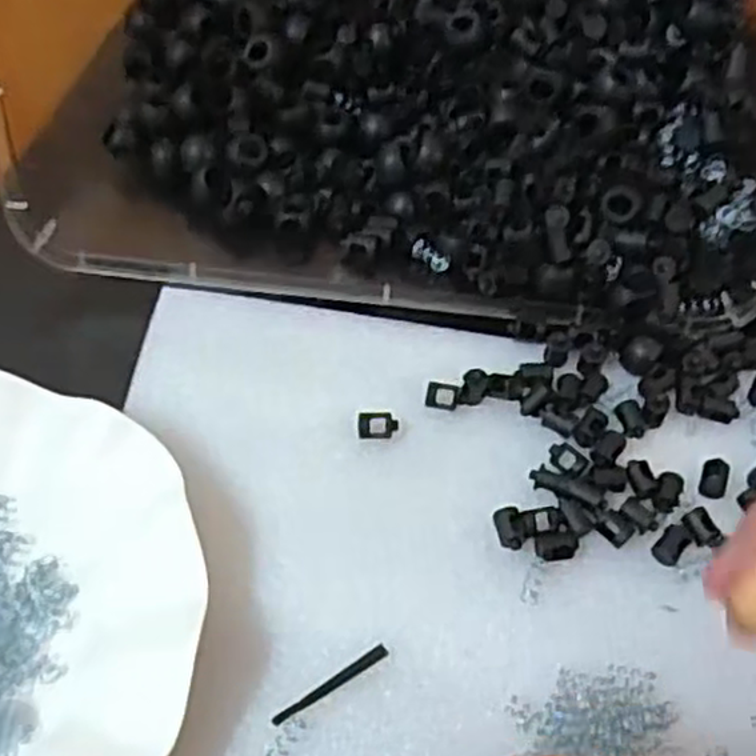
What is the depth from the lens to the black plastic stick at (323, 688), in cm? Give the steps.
Opposite edges: (272, 725), (386, 648)
Physical size across the view ~ 4.4 cm
Apparent size = sqrt((386 - 272)**2 + (725 - 648)**2) = 138 px
Focal length ~ 920 px
Distance from the camera = focal length * physical size / apparent size = 920 * 4.4 / 138 = 29.3 cm
